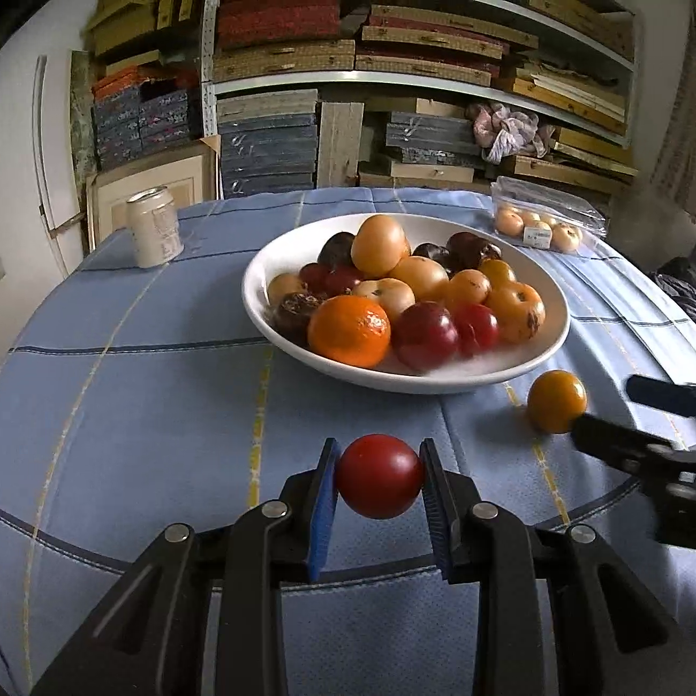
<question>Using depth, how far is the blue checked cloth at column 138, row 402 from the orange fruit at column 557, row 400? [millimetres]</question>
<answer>258mm</answer>
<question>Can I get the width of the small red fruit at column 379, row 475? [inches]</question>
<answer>1.1in</answer>
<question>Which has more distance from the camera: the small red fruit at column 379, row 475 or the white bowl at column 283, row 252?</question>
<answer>the white bowl</answer>
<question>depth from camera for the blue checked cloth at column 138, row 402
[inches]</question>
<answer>6.9in</answer>
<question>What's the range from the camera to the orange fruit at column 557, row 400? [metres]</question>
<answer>0.162m</answer>
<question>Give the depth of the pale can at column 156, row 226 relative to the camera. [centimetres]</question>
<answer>27.8cm</answer>
